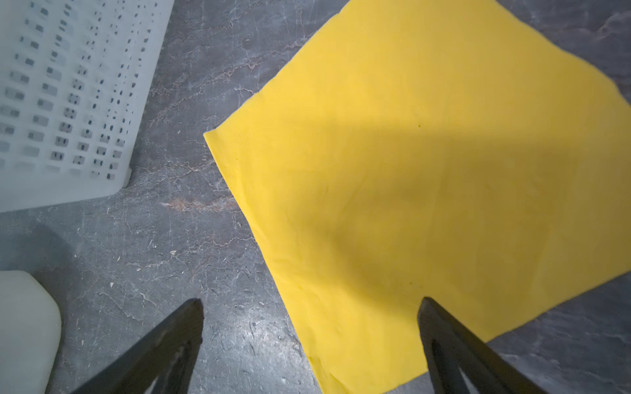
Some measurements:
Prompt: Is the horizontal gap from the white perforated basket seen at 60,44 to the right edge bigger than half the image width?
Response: Yes.

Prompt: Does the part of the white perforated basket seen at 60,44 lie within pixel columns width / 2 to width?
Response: No.

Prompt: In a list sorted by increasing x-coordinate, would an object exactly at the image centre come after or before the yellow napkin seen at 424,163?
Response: Before.

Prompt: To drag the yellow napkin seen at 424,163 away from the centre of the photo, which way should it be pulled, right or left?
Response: Right.

